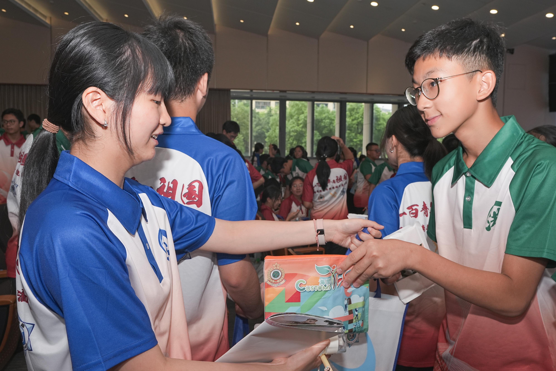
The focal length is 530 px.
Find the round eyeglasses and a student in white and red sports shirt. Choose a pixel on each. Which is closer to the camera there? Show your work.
Round eyeglasses: at (429, 88), depth ≈ 111.3 cm
Student in white and red sports shirt: at (329, 184), depth ≈ 345.8 cm
Depths: 111.3 < 345.8
Closer: round eyeglasses
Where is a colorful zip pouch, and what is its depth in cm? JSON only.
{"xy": [314, 290], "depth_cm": 102.0}
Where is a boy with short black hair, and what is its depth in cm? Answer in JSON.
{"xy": [202, 188], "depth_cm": 117.1}
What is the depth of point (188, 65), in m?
1.205
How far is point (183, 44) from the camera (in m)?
1.199
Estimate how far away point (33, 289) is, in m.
0.780
